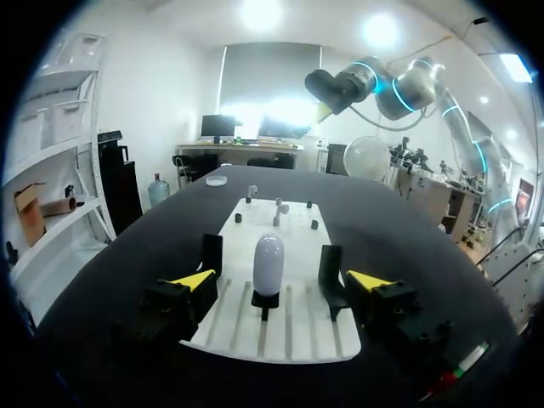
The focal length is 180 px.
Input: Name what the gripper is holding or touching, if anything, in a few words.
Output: Nothing; the jaws are open
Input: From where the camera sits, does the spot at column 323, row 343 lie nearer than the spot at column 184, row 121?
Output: yes
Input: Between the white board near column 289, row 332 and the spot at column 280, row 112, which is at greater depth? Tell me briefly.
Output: The spot at column 280, row 112 is the farther one.
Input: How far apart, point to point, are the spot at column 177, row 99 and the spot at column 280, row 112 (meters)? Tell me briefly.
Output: Estimated: 1.51 m.
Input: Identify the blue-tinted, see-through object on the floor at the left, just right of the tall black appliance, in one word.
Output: Bottle
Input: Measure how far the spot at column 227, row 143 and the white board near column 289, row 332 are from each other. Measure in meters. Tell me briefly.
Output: I'd say 2.20 m.
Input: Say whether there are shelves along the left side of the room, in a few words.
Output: Yes, white shelves
